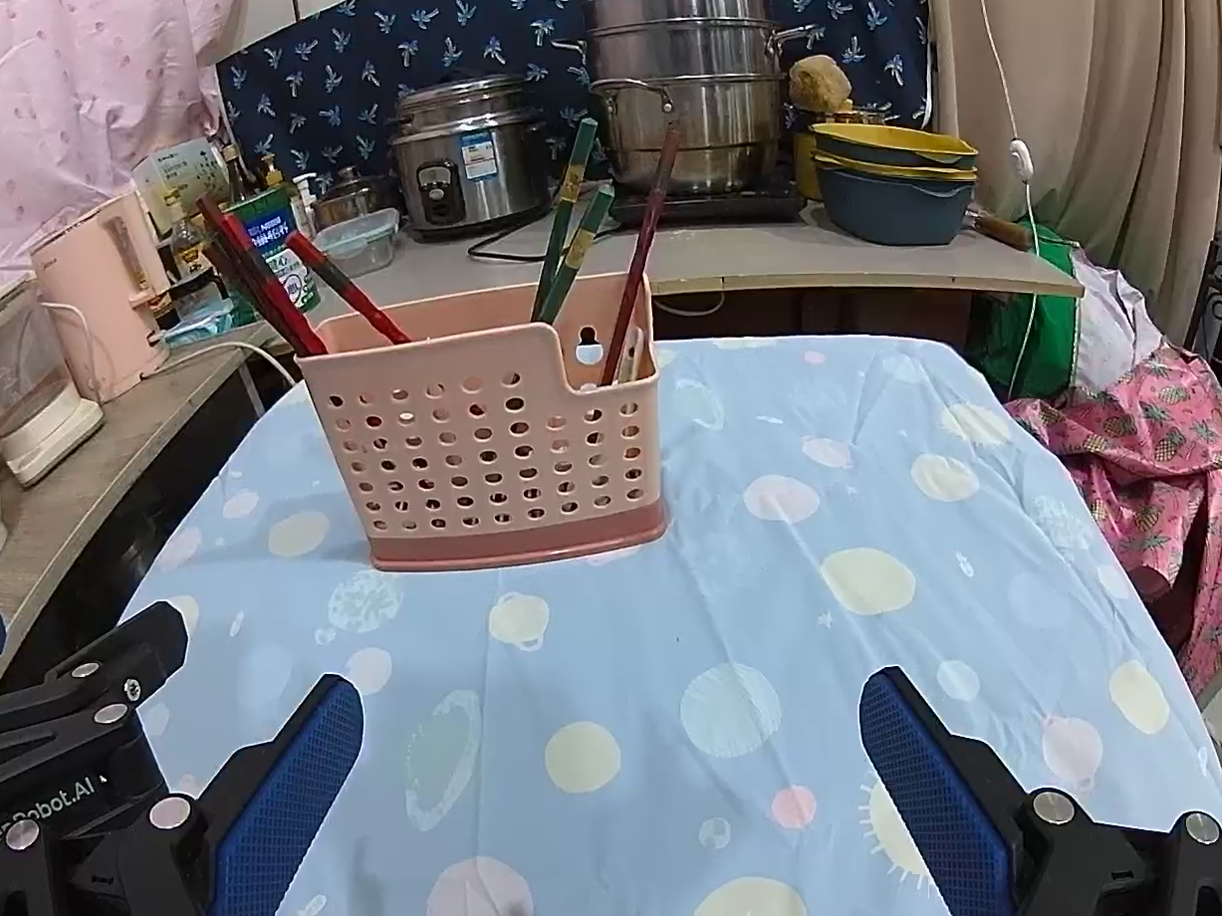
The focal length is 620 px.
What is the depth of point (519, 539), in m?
0.35
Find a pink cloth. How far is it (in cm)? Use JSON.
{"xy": [1137, 443], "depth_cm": 63.6}
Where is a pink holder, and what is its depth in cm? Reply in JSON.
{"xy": [468, 443], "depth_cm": 31.0}
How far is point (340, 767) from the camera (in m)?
0.09
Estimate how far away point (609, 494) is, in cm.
34.5
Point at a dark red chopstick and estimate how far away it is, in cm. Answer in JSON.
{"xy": [297, 240], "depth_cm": 23.3}
